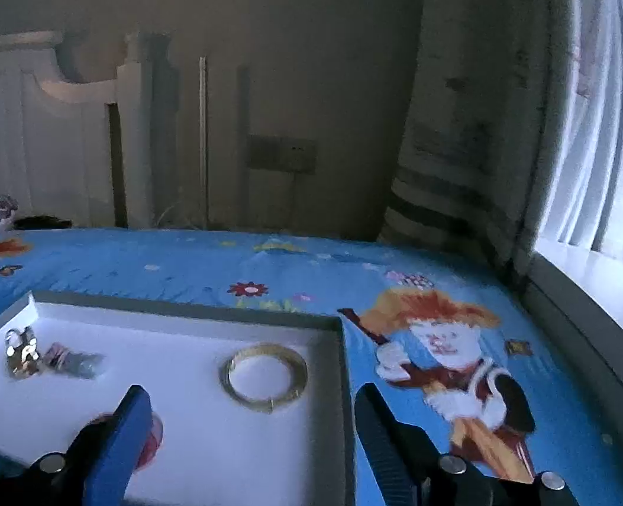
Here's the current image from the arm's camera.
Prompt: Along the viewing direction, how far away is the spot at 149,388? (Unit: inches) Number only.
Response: 9.0

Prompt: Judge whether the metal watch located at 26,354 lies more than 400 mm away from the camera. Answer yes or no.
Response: No.

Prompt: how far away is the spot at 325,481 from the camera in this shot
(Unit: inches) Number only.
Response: 7.0

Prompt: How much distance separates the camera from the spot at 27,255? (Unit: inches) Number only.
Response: 15.8

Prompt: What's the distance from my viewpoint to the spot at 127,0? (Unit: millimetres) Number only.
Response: 754

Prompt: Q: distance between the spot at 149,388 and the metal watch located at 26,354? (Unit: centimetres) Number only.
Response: 10.7

